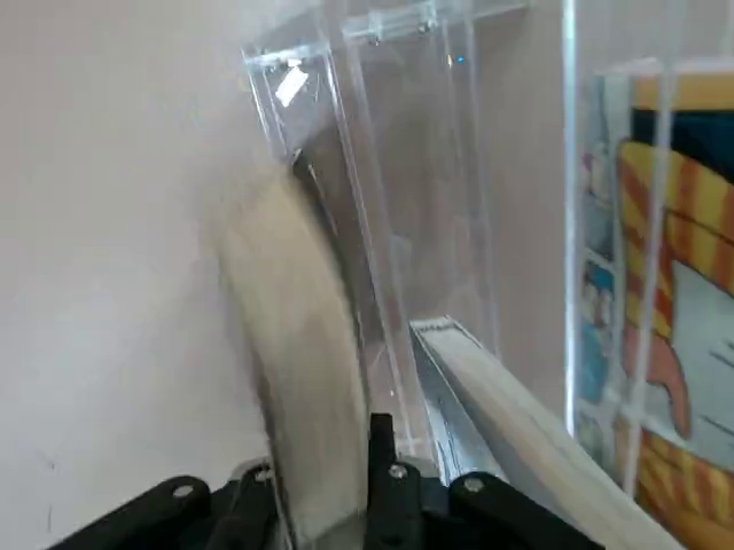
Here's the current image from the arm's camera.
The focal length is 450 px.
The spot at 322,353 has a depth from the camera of four inches.
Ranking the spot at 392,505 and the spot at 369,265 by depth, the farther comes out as the spot at 369,265.
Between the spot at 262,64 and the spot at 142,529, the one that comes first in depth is the spot at 142,529.
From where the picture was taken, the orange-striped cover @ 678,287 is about four inches away.
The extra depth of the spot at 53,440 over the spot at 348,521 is ten inches.
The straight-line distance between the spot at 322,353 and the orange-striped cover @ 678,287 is three inches.
